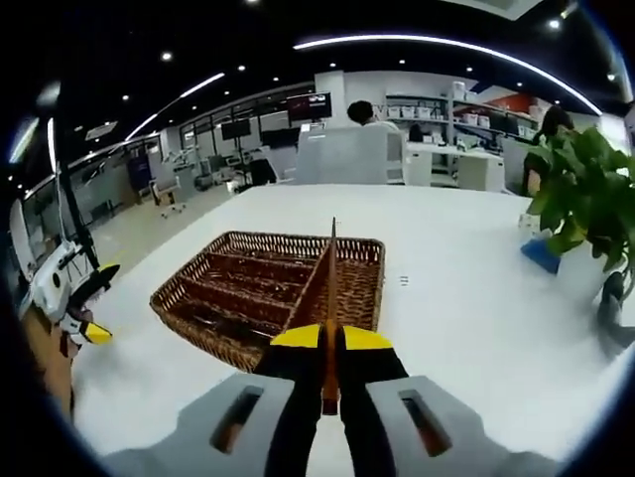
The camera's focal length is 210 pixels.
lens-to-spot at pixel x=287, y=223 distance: 63.2 cm
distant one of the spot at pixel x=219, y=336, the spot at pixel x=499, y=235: The spot at pixel x=499, y=235
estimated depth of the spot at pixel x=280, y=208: 77.2 cm
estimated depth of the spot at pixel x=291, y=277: 35.5 cm
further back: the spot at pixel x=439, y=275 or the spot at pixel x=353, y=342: The spot at pixel x=439, y=275
